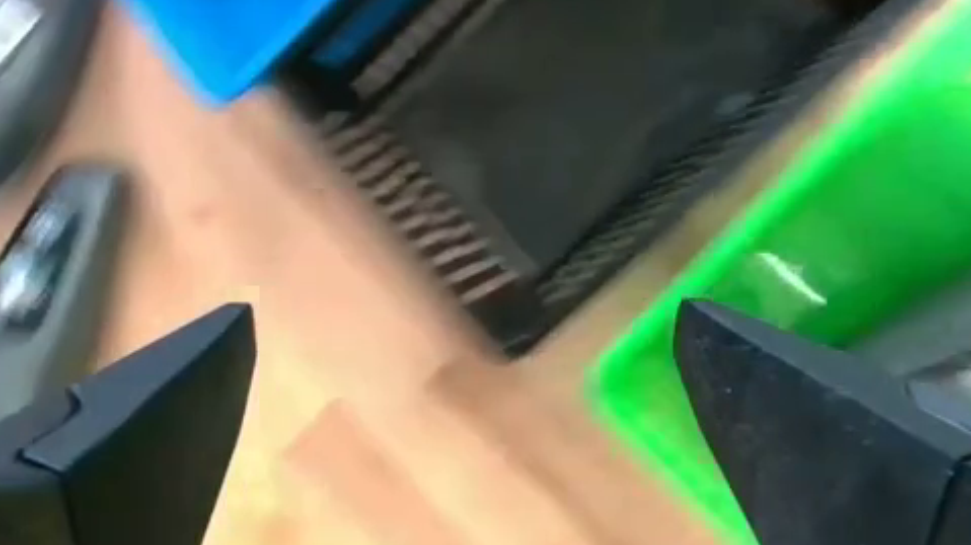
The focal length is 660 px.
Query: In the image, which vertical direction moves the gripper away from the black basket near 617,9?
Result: down
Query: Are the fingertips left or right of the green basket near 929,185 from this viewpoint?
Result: left
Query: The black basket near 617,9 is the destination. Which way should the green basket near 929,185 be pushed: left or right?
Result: left
